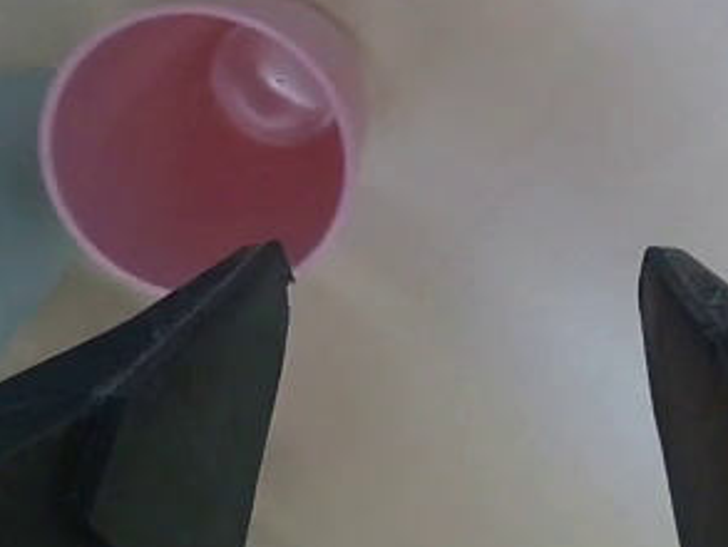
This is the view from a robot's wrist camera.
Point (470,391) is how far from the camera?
38.0 centimetres
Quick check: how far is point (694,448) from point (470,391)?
26.3 centimetres
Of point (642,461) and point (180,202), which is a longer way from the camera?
Point (642,461)
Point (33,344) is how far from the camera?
39.6 centimetres
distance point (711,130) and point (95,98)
20.4 centimetres
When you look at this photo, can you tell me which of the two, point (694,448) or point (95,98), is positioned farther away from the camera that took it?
Point (95,98)
